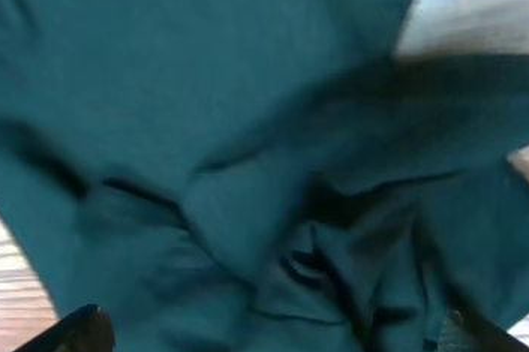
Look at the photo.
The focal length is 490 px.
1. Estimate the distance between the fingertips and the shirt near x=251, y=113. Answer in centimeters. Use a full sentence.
The separation between the fingertips and the shirt near x=251, y=113 measures 13.5 centimetres.
